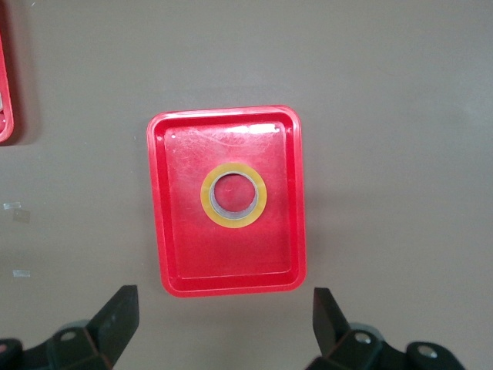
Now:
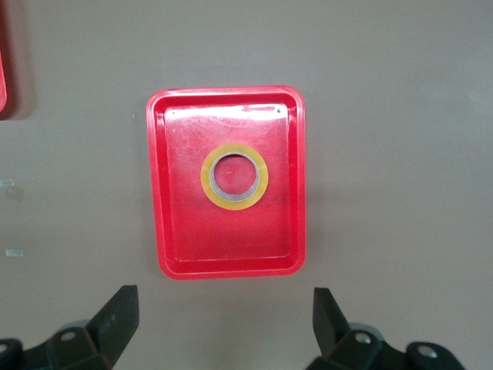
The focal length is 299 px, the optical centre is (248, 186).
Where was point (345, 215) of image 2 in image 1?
[345, 230]
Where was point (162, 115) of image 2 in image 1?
[163, 136]
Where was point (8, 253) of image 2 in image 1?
[15, 274]
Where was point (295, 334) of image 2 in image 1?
[298, 349]
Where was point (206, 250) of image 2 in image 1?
[208, 268]
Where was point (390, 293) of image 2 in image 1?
[392, 306]
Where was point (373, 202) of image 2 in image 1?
[372, 216]
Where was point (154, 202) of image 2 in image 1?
[156, 221]
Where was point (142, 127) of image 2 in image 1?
[143, 148]
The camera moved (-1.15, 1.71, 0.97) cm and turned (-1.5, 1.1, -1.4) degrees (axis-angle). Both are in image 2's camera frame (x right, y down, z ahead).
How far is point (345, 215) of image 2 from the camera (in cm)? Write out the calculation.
In image 1: (345, 230)
Lens distortion: small
Corrected for the turn = (345, 230) rotated by (1.5, -1.1, 1.4) degrees = (337, 224)
Parallax in y = 224 − 215 = 9 px, too small to triangulate
Depth by eye ≈ 56.1 cm
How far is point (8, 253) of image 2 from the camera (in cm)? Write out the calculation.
In image 1: (15, 274)
Lens distortion: small
Corrected for the turn = (15, 274) rotated by (1.5, -1.1, 1.4) degrees = (5, 261)
Parallax in y = 261 − 253 = 8 px, too small to triangulate
Depth by eye ≈ 55.3 cm
